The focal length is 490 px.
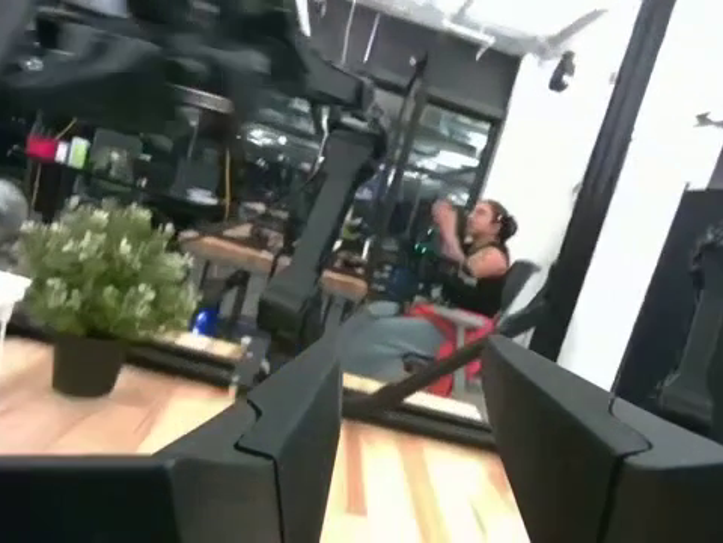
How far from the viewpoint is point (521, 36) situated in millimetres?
4122

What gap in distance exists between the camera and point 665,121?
3.319m

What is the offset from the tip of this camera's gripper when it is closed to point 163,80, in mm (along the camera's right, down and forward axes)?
(-144, -147, 217)

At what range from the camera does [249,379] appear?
2.233 ft

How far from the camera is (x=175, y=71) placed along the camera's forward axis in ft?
1.077

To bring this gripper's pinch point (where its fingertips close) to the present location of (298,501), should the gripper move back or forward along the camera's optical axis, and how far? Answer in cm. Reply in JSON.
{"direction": "back", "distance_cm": 3.9}

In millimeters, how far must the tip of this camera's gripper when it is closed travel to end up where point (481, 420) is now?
721

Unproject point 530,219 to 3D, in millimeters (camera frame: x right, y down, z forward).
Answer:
(1374, -421, 3930)

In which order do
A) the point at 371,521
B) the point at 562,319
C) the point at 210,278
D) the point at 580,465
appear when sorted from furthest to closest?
1. the point at 210,278
2. the point at 562,319
3. the point at 371,521
4. the point at 580,465

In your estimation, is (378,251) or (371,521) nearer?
(371,521)

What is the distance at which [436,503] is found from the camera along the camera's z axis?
547mm

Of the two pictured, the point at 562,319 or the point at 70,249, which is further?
the point at 562,319

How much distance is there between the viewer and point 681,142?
3.286m

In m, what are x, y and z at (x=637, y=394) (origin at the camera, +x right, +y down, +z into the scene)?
(1.494, 0.664, 2.584)

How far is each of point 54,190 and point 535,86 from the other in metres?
4.019

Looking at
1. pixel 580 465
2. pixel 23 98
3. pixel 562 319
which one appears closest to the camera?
pixel 580 465

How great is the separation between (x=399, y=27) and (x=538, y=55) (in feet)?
3.948

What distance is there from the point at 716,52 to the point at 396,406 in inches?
144.94

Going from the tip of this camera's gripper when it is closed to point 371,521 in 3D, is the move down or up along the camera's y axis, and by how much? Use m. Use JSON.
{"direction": "down", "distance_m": 0.228}

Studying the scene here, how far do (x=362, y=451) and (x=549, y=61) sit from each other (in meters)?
4.267

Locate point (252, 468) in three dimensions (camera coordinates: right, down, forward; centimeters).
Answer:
(-1.3, 2.3, 5.6)

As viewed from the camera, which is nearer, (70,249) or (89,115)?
(89,115)

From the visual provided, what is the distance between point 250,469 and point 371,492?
52.6cm

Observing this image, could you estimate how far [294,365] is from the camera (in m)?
0.090

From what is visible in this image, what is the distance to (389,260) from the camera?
2.541 m

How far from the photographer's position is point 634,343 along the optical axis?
2.705 metres

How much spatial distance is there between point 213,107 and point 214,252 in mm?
1721
